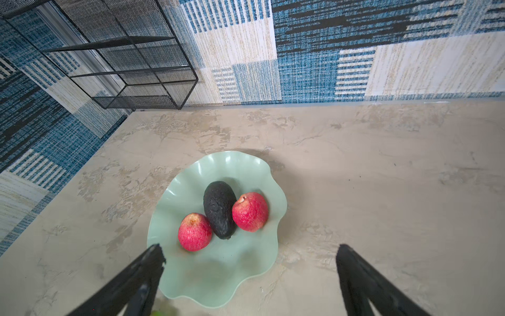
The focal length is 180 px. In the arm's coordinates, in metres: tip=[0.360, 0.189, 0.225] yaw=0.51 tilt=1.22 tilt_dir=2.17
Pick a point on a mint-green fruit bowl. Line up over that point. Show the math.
Mint-green fruit bowl: at (204, 275)
Where the gripper would land: (286, 301)
Error right in the image ≈ -0.112 m
Error up in the image ≈ 0.029 m
Image right, in the arm's axes = (cos(yaw), sin(yaw)) = (cos(0.51), sin(0.51)) = (0.873, 0.488)
Image up, in the arm's axes = (-sin(yaw), cos(yaw)) = (-0.488, 0.873)
Move = error right * image right + error up * image up = -0.112 * (0.873, 0.488) + 0.029 * (-0.488, 0.873) = (-0.112, -0.029) m
Goal = tip + move = (0.360, 0.189) + (-0.112, -0.029) = (0.248, 0.160) m
Distance to move = sqrt((-0.112)^2 + (-0.029)^2) = 0.116 m
Lined up before moving (within 0.02 m)? 0.116 >= 0.02, so no
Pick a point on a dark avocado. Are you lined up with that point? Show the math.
Dark avocado: at (220, 199)
Where the gripper would land: (286, 301)
Error right in the image ≈ -0.085 m
Error up in the image ≈ 0.125 m
Image right, in the arm's axes = (cos(yaw), sin(yaw)) = (cos(0.51), sin(0.51)) = (0.873, 0.488)
Image up, in the arm's axes = (-sin(yaw), cos(yaw)) = (-0.488, 0.873)
Move = error right * image right + error up * image up = -0.085 * (0.873, 0.488) + 0.125 * (-0.488, 0.873) = (-0.135, 0.068) m
Goal = tip + move = (0.360, 0.189) + (-0.135, 0.068) = (0.225, 0.257) m
Distance to move = sqrt((-0.135)^2 + 0.068^2) = 0.151 m
Lined up (within 0.02 m)? 0.151 >= 0.02, so no
